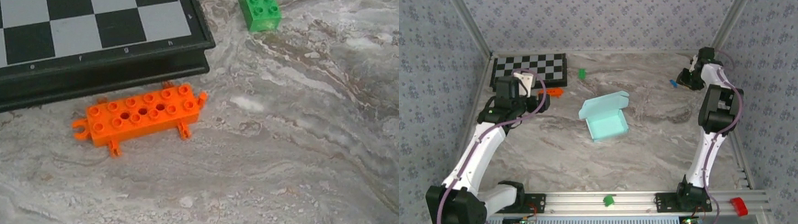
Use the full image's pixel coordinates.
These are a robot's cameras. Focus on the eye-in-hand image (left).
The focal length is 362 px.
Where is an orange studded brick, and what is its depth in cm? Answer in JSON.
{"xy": [142, 114], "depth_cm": 32.2}
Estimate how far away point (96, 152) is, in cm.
31.9
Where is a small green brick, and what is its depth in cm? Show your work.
Pixel: (259, 6)
Opposite edges: (243, 12), (276, 2)
Size in the image = √((276 - 243)² + (12 - 2)²) = 34 px
Actual size ≈ 3.6 cm
Depth = focal length × actual size / size in the image = 362 × 3.6 / 34 = 38.3 cm
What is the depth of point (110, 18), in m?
0.327
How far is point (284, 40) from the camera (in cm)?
38.7
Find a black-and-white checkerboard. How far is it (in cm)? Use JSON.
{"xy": [25, 8], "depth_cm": 32.4}
